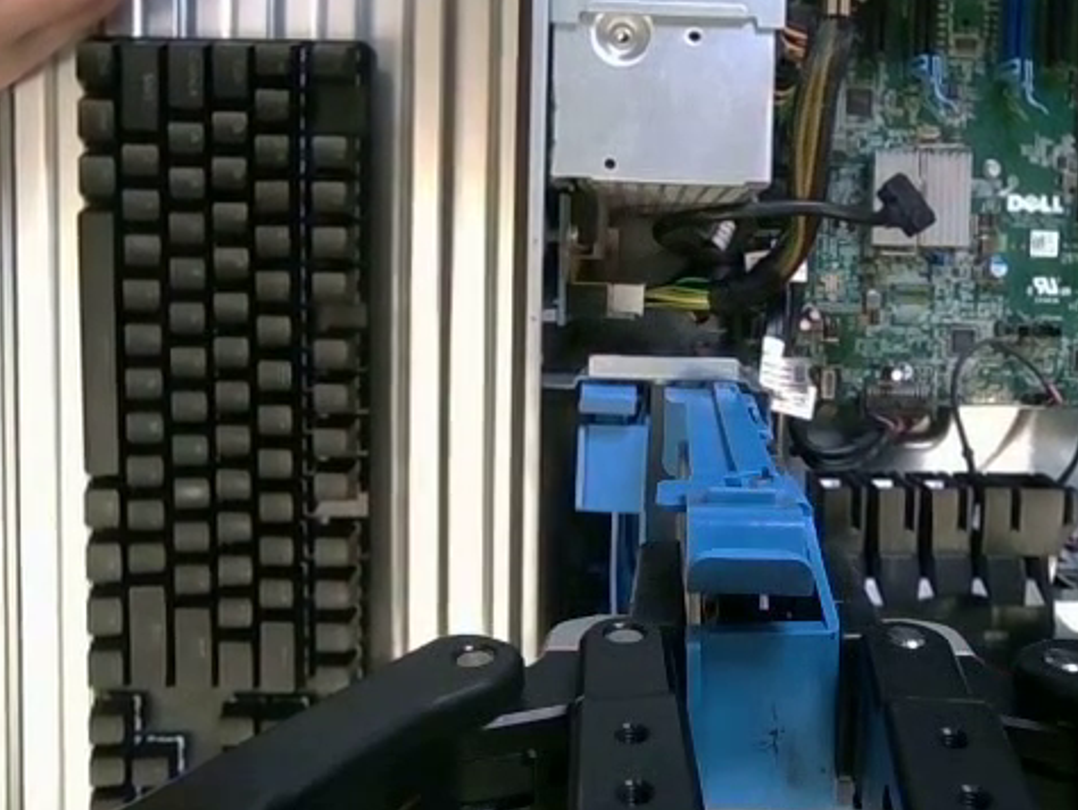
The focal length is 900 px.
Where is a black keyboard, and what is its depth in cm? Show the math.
Location: (224, 164)
Endpoints: (85, 427), (365, 427)
Apparent size = 365 - 85 = 280 px
Actual size ≈ 12.1 cm
Distance = focal length × actual size / apparent size = 900 × 12.1 / 280 = 38.9 cm
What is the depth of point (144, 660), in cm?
39.2
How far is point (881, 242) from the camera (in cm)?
39.9
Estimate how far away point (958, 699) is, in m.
0.094
